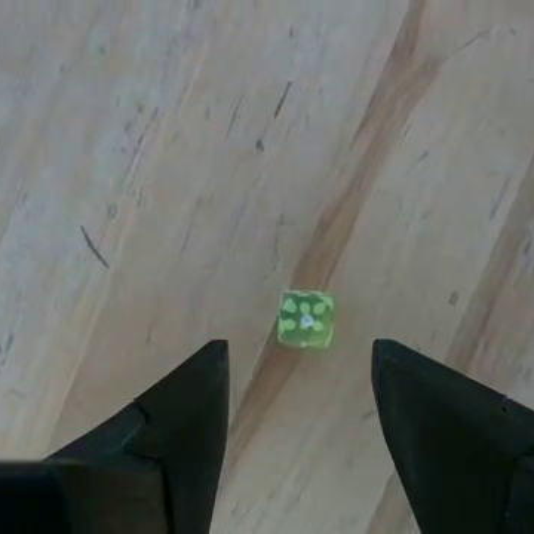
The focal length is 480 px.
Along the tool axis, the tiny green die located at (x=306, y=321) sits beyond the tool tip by 0.02 m.
